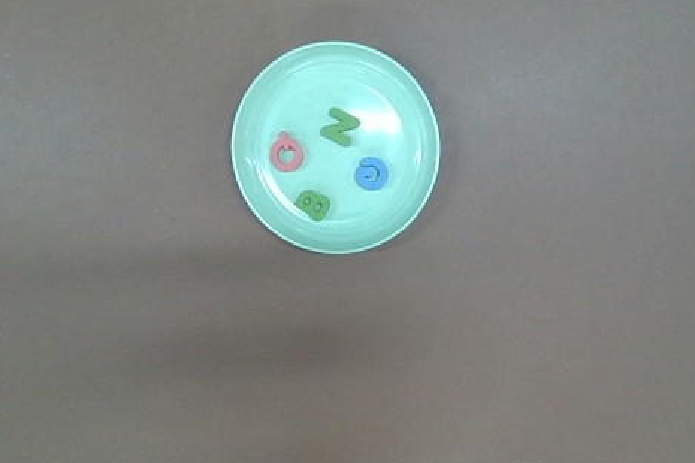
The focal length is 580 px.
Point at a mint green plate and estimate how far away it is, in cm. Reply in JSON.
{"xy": [396, 97], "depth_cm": 55.5}
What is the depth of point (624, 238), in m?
0.581
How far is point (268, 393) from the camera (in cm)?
61.9
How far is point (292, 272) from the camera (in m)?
0.595
